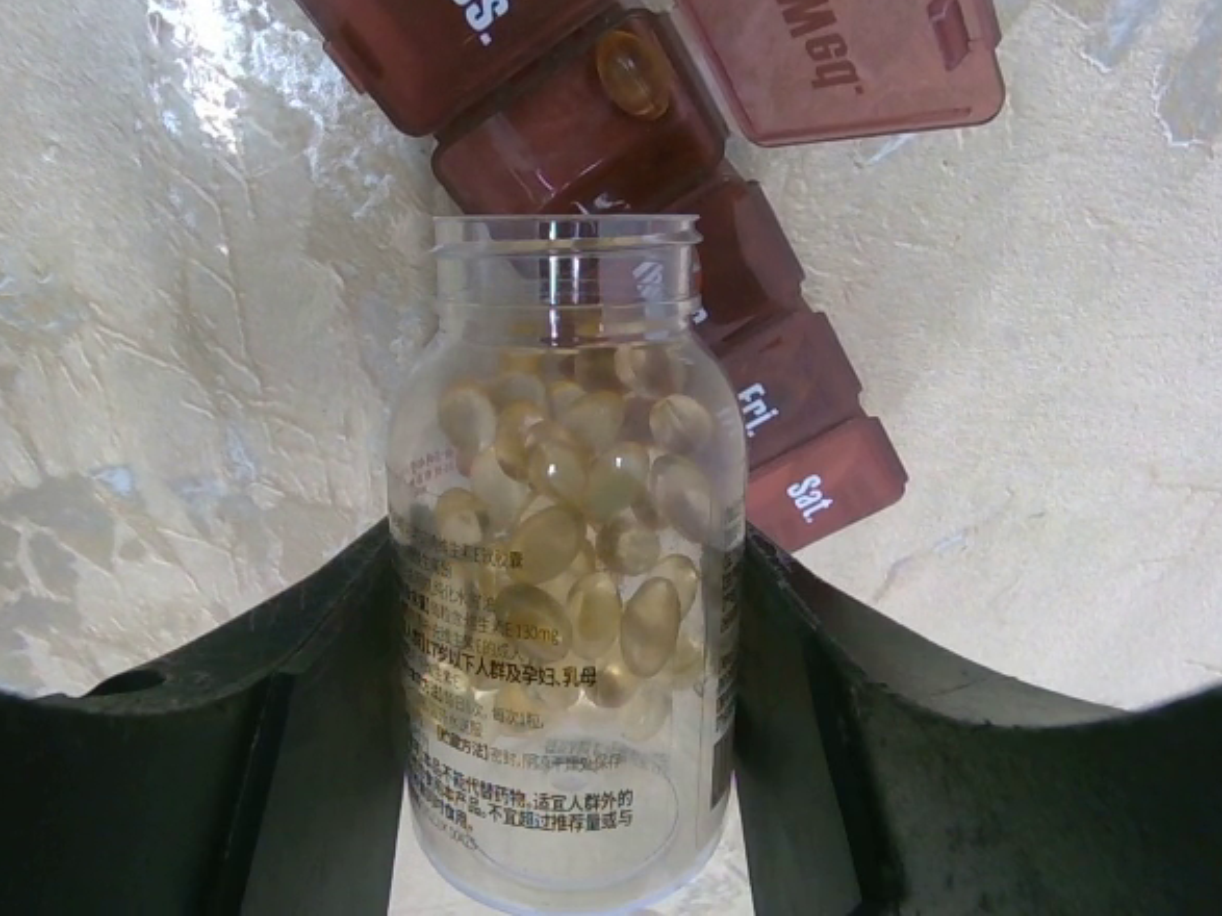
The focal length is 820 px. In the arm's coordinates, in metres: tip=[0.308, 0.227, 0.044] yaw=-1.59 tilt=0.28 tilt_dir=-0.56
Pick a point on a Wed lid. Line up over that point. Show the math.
Wed lid: at (842, 26)
Going straight down, the gripper lands at: (571, 527)
Error right in the picture ≈ 0.032 m
Error up in the picture ≈ 0.085 m
Picture right, in the arm's axes = (cos(yaw), sin(yaw)) = (cos(-1.59), sin(-1.59)) = (-0.019, -1.000)
Picture up, in the arm's axes = (-sin(yaw), cos(yaw)) = (1.000, -0.019)
Move = error right × picture right + error up × picture up = 0.032 × (-0.019, -1.000) + 0.085 × (1.000, -0.019) = (0.084, -0.034) m
Goal = tip + move = (0.308, 0.227) + (0.084, -0.034) = (0.392, 0.193) m
Distance to move = √(0.084² + (-0.034)²) = 0.091 m
Lined up already (within 0.02 m)? 0.091 ≥ 0.02, so no
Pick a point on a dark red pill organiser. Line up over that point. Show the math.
Dark red pill organiser: at (494, 32)
Going straight down, the gripper lands at: (571, 527)
Error right in the picture ≈ -0.009 m
Error up in the picture ≈ 0.082 m
Picture right, in the arm's axes = (cos(yaw), sin(yaw)) = (cos(-1.59), sin(-1.59)) = (-0.019, -1.000)
Picture up, in the arm's axes = (-sin(yaw), cos(yaw)) = (1.000, -0.019)
Move = error right × picture right + error up × picture up = -0.009 × (-0.019, -1.000) + 0.082 × (1.000, -0.019) = (0.082, 0.007) m
Goal = tip + move = (0.308, 0.227) + (0.082, 0.007) = (0.390, 0.234) m
Distance to move = √(0.082² + 0.007²) = 0.082 m
Lined up already (within 0.02 m)? 0.082 ≥ 0.02, so no
